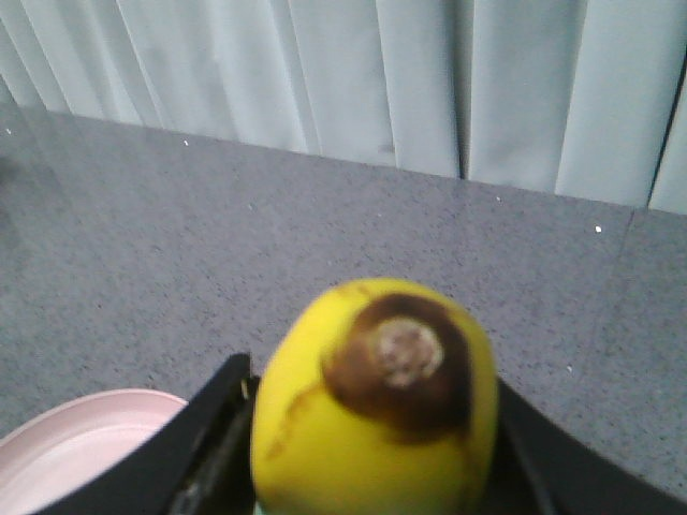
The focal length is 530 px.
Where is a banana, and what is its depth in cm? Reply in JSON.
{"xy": [376, 417], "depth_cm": 7.2}
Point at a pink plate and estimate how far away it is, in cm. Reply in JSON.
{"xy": [72, 442], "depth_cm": 40.1}
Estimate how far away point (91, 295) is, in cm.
55.6
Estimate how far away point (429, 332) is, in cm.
7.7
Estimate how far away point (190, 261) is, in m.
0.580
